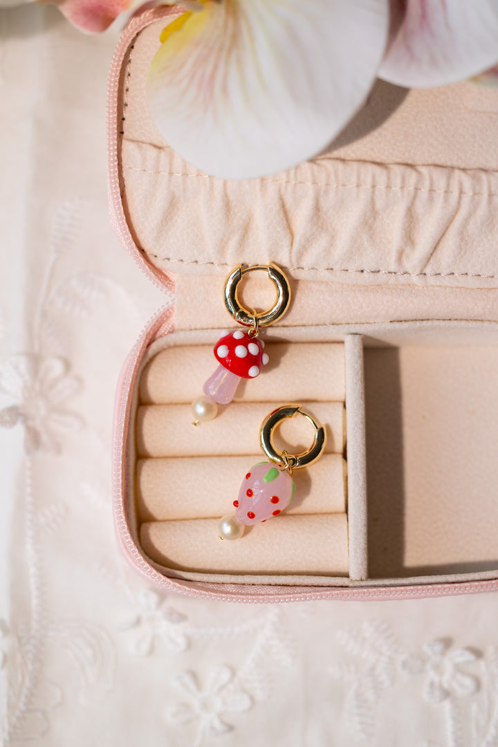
width across the red mushroom cap: 0.011m
the mushroom earring near <240, 342> length: 0.040m
object length the pink strawberry charm near <270, 476>: 0.033m
range to the mushroom earring near <240, 342>: 0.194m
